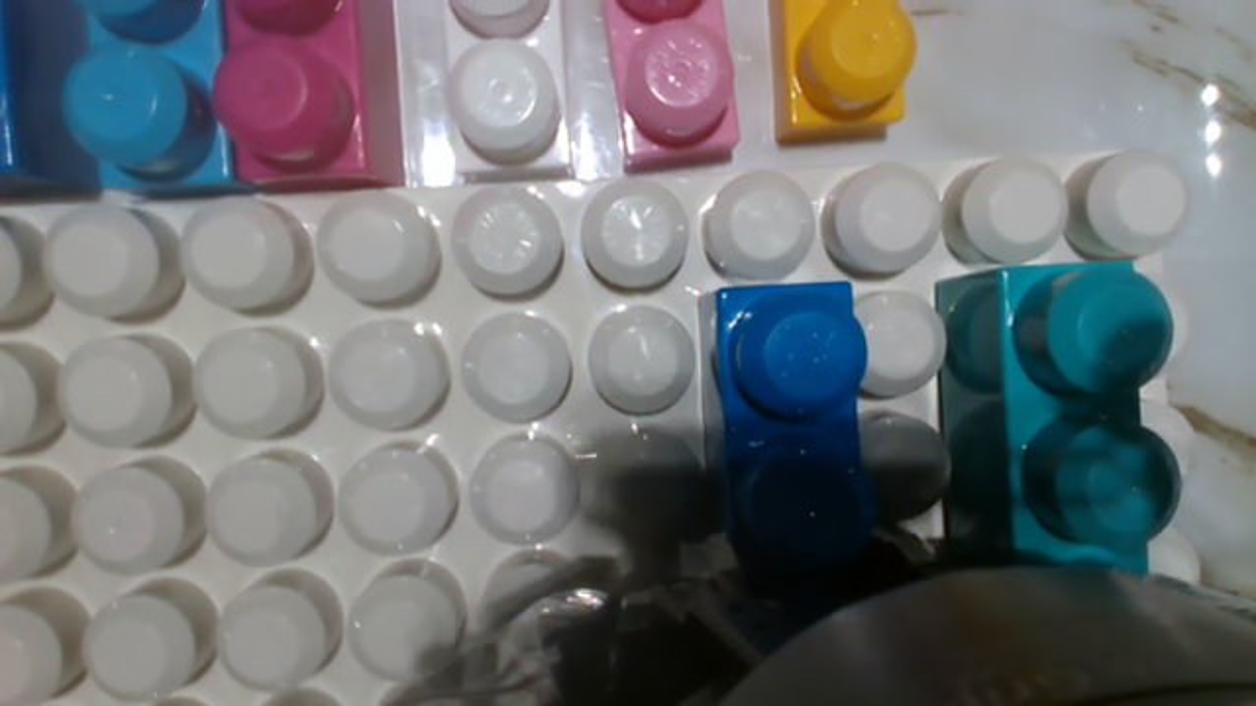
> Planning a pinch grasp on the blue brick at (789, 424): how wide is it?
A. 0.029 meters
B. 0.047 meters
A
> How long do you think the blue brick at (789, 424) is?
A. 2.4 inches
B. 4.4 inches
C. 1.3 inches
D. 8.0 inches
A
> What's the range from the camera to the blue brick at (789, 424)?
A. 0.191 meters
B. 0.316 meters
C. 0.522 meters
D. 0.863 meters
A
